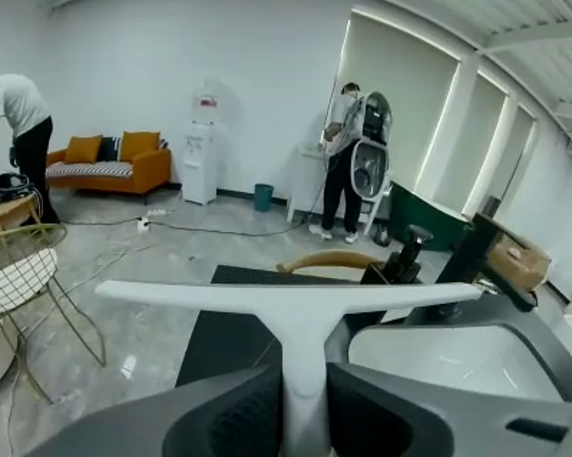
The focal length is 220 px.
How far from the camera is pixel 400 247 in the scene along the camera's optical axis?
90.51 inches

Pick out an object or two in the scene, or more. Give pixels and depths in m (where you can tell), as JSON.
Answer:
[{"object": "squeegee", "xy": [288, 302]}, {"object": "black table", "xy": [222, 343], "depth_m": 0.218}]

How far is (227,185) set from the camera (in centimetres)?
263.4

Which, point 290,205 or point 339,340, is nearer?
point 339,340

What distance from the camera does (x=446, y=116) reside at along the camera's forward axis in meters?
2.368

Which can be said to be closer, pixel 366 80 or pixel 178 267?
pixel 178 267

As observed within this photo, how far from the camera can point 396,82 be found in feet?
7.343

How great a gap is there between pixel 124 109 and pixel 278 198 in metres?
2.228

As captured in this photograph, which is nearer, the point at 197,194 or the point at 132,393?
the point at 132,393

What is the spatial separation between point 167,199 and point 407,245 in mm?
2569

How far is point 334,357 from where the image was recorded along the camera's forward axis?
0.226 metres

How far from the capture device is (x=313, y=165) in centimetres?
210.6

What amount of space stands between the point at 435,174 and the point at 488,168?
94.2cm

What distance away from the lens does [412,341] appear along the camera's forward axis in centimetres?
25.6

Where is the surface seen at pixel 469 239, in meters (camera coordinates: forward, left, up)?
(0.285, -0.297, -0.010)

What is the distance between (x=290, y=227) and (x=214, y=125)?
140.2 centimetres

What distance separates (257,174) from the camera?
2.582m

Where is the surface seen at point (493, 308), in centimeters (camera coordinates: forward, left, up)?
(33.8, -46.2, -16.3)
